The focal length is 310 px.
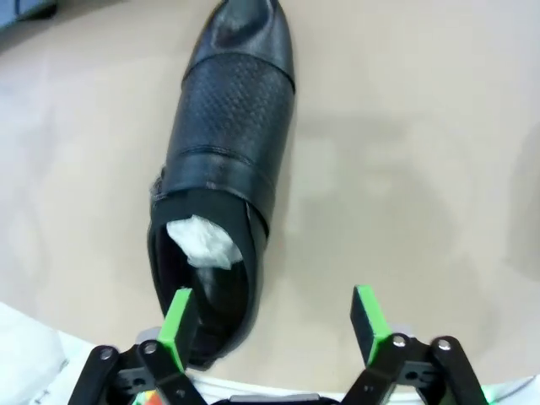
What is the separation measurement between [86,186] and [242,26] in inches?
8.52

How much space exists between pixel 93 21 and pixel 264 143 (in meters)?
0.24

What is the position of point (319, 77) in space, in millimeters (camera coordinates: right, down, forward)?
(38, -102, 220)

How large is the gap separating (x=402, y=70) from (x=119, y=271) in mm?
321

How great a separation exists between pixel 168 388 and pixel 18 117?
0.38 metres

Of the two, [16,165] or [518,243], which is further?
[16,165]

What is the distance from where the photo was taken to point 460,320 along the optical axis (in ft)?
0.79

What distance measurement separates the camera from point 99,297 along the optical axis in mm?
299

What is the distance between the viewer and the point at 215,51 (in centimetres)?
18.7

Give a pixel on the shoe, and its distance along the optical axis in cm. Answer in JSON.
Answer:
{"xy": [228, 168], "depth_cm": 16.7}

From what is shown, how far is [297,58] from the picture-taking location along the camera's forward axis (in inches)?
8.63

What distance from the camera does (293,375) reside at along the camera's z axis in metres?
0.28

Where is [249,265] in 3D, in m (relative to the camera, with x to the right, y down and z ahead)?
(-0.011, 0.031, 0.165)

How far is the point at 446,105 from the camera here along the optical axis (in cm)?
20.7

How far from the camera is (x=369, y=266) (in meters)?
0.24

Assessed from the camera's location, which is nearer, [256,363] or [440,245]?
[440,245]

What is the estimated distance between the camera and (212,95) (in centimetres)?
18.1

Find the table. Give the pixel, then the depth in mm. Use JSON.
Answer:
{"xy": [406, 168], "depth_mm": 223}
